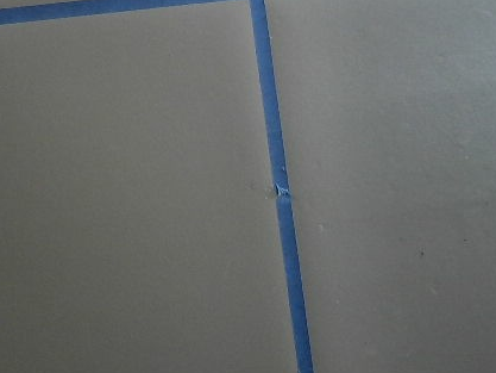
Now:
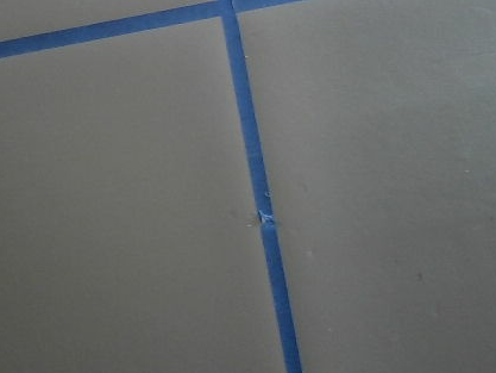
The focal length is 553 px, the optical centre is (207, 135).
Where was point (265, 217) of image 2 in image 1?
[282, 190]
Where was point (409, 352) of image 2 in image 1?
[409, 326]
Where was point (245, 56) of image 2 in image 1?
[270, 37]
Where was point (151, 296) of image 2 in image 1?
[167, 262]
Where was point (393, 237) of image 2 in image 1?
[398, 216]
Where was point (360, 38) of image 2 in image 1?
[376, 29]
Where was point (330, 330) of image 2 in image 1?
[336, 303]
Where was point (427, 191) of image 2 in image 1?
[431, 174]
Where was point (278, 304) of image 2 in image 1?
[290, 275]
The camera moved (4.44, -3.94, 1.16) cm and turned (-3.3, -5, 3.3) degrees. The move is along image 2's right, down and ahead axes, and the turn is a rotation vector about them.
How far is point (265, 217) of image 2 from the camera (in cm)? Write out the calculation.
Match in image 1: (282, 190)
Lens distortion: small
Corrected for the turn = (282, 190) rotated by (3.3, 5, -3.3) degrees = (334, 153)
Disparity in x = 334 - 265 = 69 px
Pixels from centre = 334 - 207 = 127 px
Depth = (focal length * move right - pixels from centre * move ahead) / disparity = (553 * 4.44 - 127 * 1.16) / 69 = (2455.32 - 147.32) / 69 = 2308 / 69 = 33.4 cm
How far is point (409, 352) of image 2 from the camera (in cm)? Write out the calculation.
Match in image 1: (409, 326)
Lens distortion: small
Corrected for the turn = (409, 326) rotated by (3.3, 5, -3.3) degrees = (472, 284)
Disparity in y = 284 - 352 = -68 px
Pixels from centre = 284 - 135 = 149 px
Depth = (focal length * move down - pixels from centre * move ahead) / disparity = (553 * (-3.94) - 149 * 1.16) / (-68) = (-2178.82 - 172.84) / (-68) = -2351.66 / (-68) = 34.6 cm
